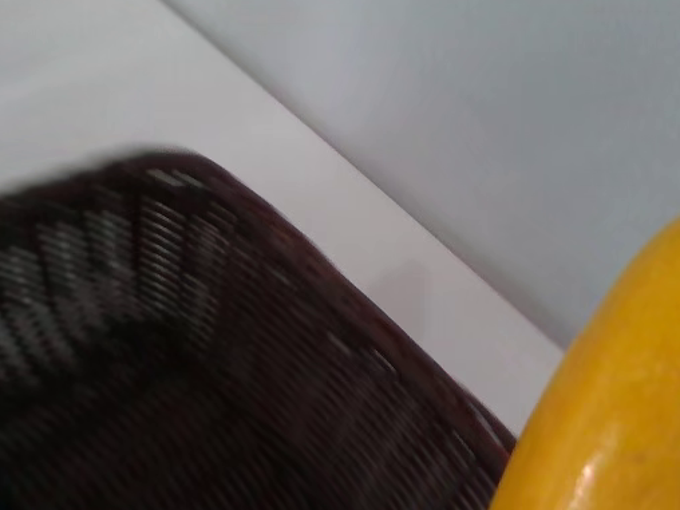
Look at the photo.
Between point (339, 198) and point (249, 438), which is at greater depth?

Point (339, 198).

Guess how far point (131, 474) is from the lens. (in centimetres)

44.7 centimeters.

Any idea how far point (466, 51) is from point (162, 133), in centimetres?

25.2 centimeters.

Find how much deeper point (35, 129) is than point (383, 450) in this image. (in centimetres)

20.0 centimeters.

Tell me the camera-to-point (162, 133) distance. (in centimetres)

65.7 centimeters.

